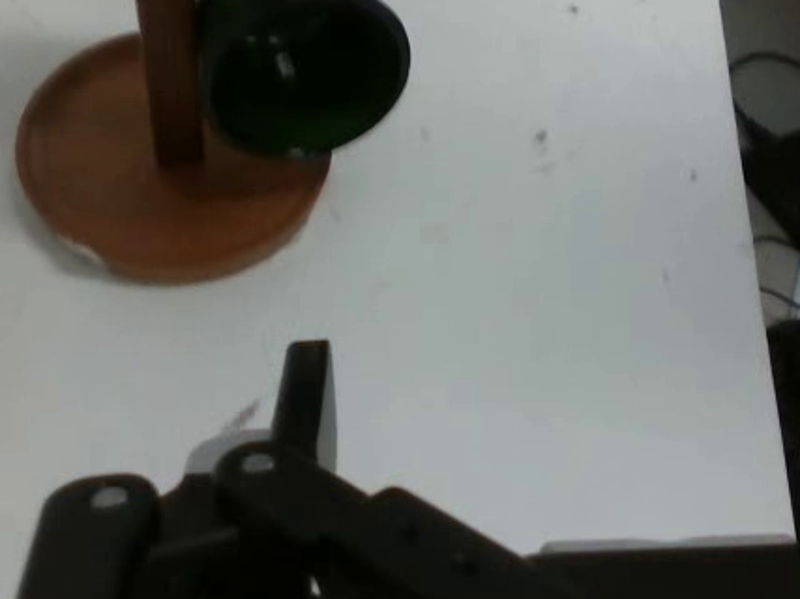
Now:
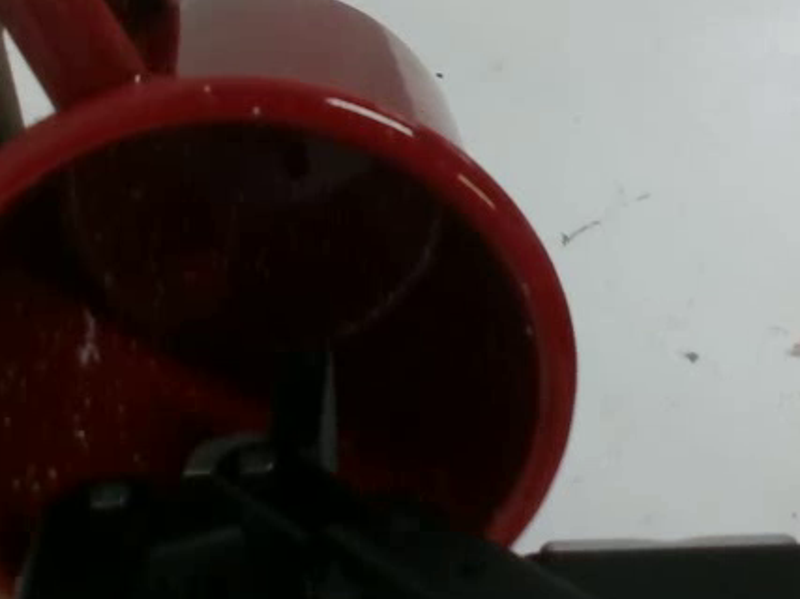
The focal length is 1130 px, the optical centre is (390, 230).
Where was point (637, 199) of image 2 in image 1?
out of view
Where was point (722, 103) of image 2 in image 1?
out of view
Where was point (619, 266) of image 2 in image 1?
out of view
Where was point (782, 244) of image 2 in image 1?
out of view
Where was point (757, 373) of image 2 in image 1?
[622, 13]
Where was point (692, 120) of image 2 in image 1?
out of view
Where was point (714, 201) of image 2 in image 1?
out of view
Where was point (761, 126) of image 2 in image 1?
out of view
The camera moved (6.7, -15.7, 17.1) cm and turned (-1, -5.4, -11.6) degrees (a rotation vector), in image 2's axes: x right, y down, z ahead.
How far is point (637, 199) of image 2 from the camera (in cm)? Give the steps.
Match in image 1: out of view, so can't triangulate
Estimated depth ~ 49.6 cm
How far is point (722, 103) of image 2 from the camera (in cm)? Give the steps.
Match in image 1: out of view, so can't triangulate
Estimated depth ~ 53.2 cm
